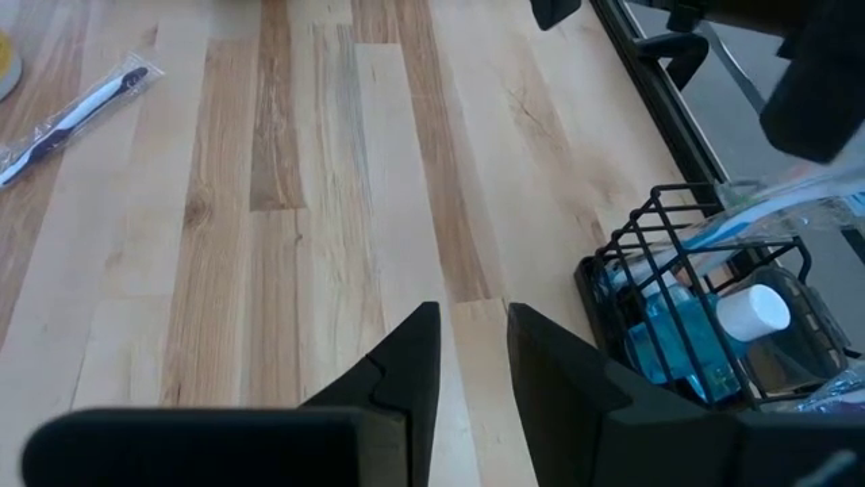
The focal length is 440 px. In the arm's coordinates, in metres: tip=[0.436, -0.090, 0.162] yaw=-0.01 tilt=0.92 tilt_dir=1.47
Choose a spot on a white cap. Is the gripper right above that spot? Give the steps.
White cap: at (752, 310)
Where the gripper would land: (416, 430)
Error right in the image ≈ 0.149 m
Error up in the image ≈ 0.040 m
Image right, in the arm's axes = (cos(yaw), sin(yaw)) = (cos(-0.01), sin(-0.01)) = (1.000, -0.010)
Image up, in the arm's axes = (-sin(yaw), cos(yaw)) = (0.010, 1.000)
Move = error right · image right + error up · image up = 0.149 · (1.000, -0.010) + 0.040 · (0.010, 1.000) = (0.149, 0.039) m
Target = tip + move = (0.436, -0.090) + (0.149, 0.039) = (0.585, -0.051) m
Length of the move = √(0.149² + 0.039²) = 0.154 m
Lined up (within 0.02 m)? 0.154 ≥ 0.02, so no
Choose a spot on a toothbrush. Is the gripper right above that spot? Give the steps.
Toothbrush: at (110, 92)
Where the gripper would land: (416, 430)
Error right in the image ≈ -0.252 m
Error up in the image ≈ 0.242 m
Image right, in the arm's axes = (cos(yaw), sin(yaw)) = (cos(-0.01), sin(-0.01)) = (1.000, -0.010)
Image up, in the arm's axes = (-sin(yaw), cos(yaw)) = (0.010, 1.000)
Move = error right · image right + error up · image up = -0.252 · (1.000, -0.010) + 0.242 · (0.010, 1.000) = (-0.250, 0.245) m
Target = tip + move = (0.436, -0.090) + (-0.250, 0.245) = (0.186, 0.155) m
Length of the move = √((-0.250)² + 0.245²) = 0.350 m
Lined up (within 0.02 m)? 0.350 ≥ 0.02, so no
